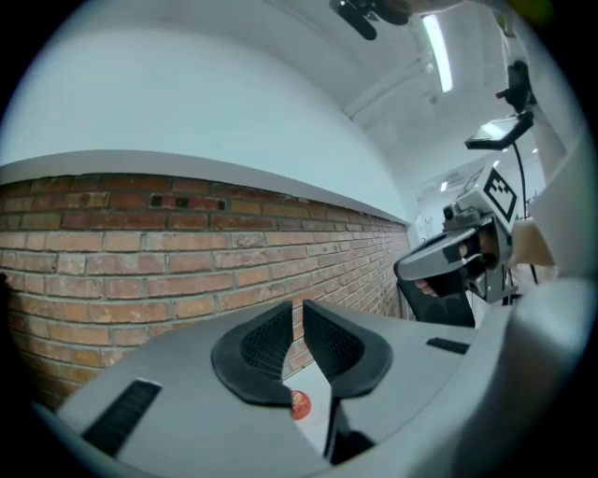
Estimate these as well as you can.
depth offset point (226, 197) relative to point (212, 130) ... 0.136 metres.
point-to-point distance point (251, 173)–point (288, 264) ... 0.327 metres.
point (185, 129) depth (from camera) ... 0.233 metres.
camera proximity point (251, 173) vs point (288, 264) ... Point (251, 173).
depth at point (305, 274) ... 0.538 metres.
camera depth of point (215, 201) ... 0.391 metres.
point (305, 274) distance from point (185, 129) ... 0.590 metres.
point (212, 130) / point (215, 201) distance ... 0.204 metres.
